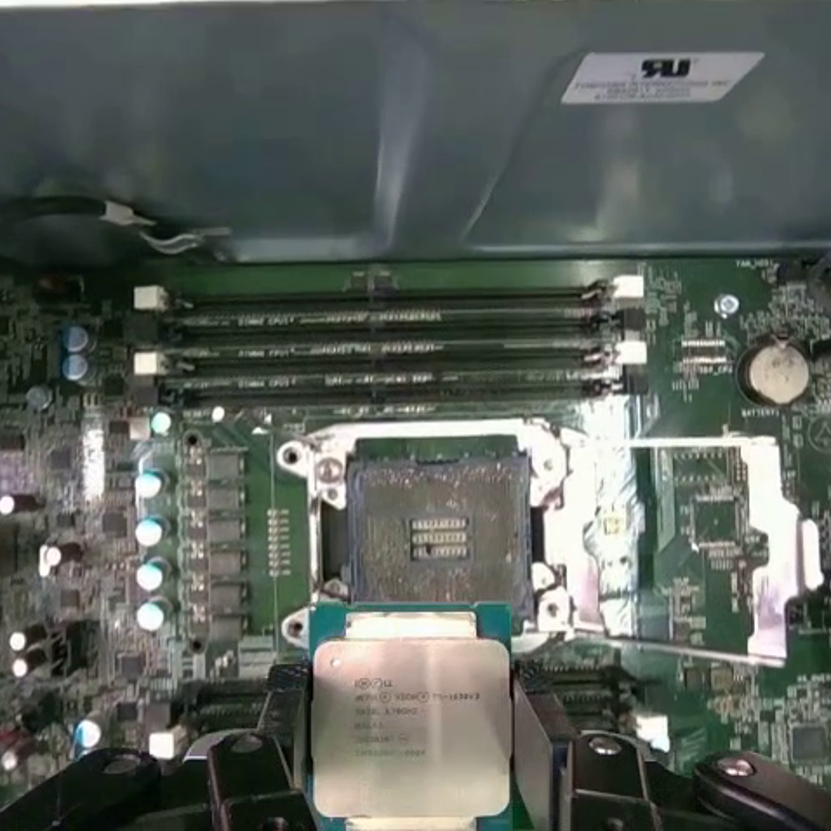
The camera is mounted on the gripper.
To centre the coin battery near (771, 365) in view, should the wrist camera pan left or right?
Right
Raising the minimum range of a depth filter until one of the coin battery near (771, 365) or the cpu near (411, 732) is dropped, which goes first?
The cpu
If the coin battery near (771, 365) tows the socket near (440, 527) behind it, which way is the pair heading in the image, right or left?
Right
